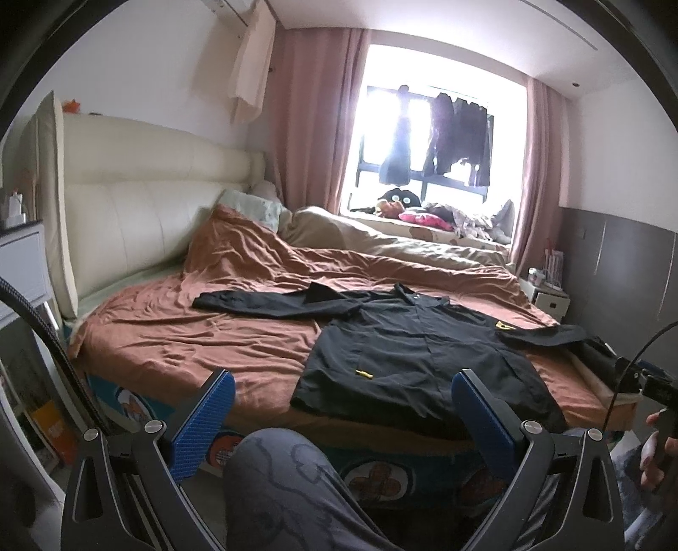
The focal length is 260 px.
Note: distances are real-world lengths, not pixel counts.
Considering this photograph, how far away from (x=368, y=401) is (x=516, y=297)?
1027 millimetres

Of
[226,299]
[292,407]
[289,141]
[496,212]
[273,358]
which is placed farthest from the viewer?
[496,212]

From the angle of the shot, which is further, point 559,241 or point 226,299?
point 559,241

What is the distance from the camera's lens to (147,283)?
78.2 centimetres

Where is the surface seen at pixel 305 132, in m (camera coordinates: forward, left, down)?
(1.689, 0.272, -1.211)

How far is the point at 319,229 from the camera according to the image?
1.410 metres

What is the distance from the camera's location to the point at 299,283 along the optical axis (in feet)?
3.229

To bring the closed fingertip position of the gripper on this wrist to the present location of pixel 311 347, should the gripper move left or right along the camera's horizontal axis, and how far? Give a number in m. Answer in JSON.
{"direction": "left", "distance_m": 0.069}

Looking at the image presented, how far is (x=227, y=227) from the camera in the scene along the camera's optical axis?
1119mm

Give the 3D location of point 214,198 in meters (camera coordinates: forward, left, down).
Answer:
(1.245, 0.700, -0.517)

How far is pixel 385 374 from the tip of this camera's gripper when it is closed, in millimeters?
395

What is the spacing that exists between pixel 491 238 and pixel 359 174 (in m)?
1.517

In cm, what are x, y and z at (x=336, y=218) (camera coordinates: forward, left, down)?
(149.8, 3.0, -43.8)

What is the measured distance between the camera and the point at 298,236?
138.9 centimetres

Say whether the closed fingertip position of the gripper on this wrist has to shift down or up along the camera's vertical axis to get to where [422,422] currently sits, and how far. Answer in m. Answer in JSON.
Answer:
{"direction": "down", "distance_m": 0.177}

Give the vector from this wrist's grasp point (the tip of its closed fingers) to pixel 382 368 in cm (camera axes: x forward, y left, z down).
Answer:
(38.6, -8.4, 12.1)

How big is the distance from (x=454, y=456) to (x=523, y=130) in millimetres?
2447

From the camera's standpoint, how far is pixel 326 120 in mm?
1644

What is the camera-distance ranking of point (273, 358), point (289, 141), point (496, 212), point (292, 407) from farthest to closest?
point (496, 212), point (289, 141), point (273, 358), point (292, 407)

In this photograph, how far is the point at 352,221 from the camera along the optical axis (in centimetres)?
158.4

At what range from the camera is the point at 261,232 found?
117.6 centimetres

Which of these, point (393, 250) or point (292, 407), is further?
point (393, 250)

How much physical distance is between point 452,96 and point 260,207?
7.216ft

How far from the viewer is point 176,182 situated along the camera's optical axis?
973mm

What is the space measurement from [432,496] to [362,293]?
693mm

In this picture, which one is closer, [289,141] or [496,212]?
[289,141]

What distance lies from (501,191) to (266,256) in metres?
2.383
